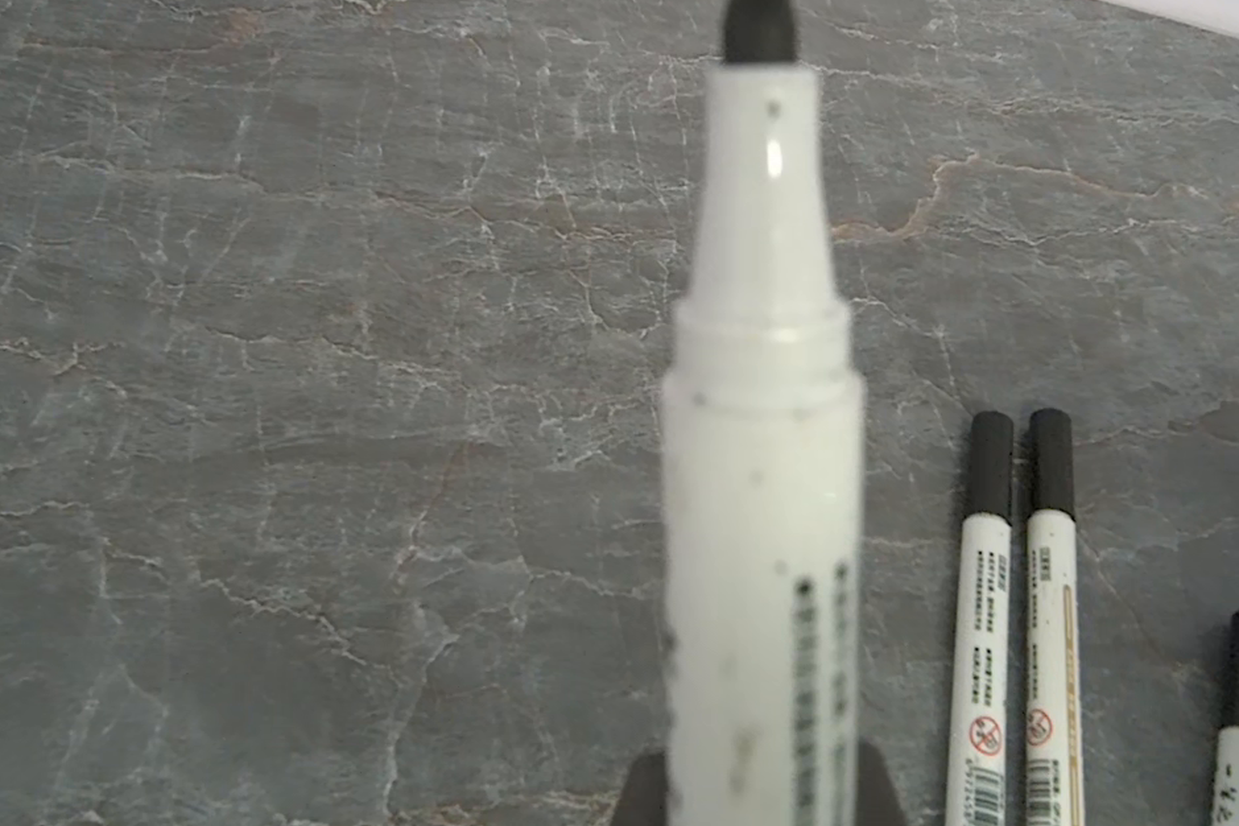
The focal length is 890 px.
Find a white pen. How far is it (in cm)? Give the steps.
Position in the image: (765, 397)
Edge pixels: (665, 532), (859, 532)
Apparent span = 859 - 665 = 194 px
True span ~ 1.3 cm
Depth = focal length * true span / apparent span = 890 * 1.3 / 194 = 6.0 cm
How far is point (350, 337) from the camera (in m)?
0.268
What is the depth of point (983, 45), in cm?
40.4
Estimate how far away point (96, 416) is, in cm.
24.2
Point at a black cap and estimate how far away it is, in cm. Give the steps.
Position in the image: (1048, 430)
Edge pixels: (1050, 409), (1052, 509)
Apparent span = sqrt((1052 - 1050)**2 + (509 - 409)**2) = 100 px
True span ~ 3.1 cm
Depth = focal length * true span / apparent span = 890 * 3.1 / 100 = 27.6 cm
